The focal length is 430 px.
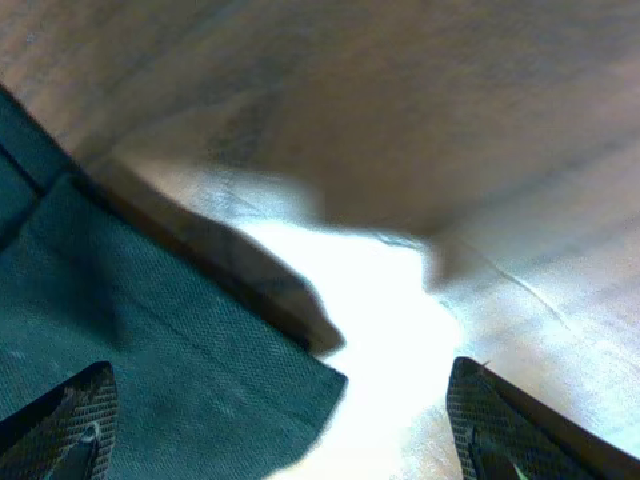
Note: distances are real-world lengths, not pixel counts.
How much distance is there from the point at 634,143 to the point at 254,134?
8.3cm

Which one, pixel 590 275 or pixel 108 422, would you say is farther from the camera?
pixel 590 275

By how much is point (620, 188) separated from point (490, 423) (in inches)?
2.50

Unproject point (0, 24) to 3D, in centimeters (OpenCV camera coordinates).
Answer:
(-7.2, -4.9, 9.0)

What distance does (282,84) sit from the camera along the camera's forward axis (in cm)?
9.5

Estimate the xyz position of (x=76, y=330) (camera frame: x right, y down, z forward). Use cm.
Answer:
(-6.2, 2.3, 10.5)

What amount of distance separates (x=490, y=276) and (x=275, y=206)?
5.7cm

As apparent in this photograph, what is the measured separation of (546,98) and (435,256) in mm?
42

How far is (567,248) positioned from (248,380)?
0.279 feet

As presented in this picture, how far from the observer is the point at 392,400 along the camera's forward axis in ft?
0.438

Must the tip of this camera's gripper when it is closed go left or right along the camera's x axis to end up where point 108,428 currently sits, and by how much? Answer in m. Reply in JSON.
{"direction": "left", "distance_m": 0.036}

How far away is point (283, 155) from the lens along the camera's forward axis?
0.335 ft

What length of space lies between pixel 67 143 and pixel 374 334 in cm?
9.5

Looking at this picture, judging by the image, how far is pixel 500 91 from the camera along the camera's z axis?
0.095 m

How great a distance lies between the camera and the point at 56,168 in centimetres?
10.2

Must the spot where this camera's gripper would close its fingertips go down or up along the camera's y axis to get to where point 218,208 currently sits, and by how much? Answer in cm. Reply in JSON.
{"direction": "up", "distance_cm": 4.2}

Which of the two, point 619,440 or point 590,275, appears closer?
point 590,275

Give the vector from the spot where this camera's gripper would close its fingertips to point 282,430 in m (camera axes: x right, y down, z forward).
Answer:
(-0.001, 0.016, 0.021)

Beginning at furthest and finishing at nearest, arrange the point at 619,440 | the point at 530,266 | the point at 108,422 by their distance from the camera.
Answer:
the point at 619,440 > the point at 530,266 > the point at 108,422

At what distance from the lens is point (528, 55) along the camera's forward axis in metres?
0.092

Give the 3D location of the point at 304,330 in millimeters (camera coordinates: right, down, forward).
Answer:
(-5, 26, 124)

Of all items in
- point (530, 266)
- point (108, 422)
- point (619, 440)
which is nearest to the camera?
point (108, 422)

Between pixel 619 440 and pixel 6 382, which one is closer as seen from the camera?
pixel 6 382

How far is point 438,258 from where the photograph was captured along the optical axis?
0.113 m

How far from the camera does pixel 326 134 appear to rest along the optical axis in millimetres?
100

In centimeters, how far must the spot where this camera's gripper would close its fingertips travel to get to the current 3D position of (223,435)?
3.1

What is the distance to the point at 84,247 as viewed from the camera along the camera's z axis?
101 mm
